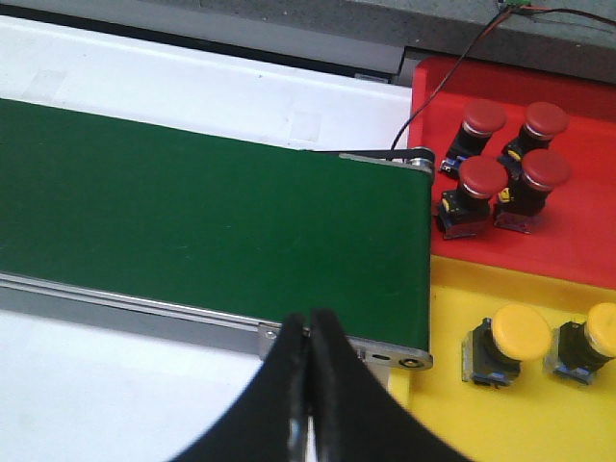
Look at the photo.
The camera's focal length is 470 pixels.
If the robot turned its wrist camera as little as possible so that the yellow tray located at (546, 418) just slipped out of view, would it turn left or right?
A. left
B. right
A
If the right half of the photo were blacked out, could you still see the red button located at (546, 119)?
A. yes
B. no
B
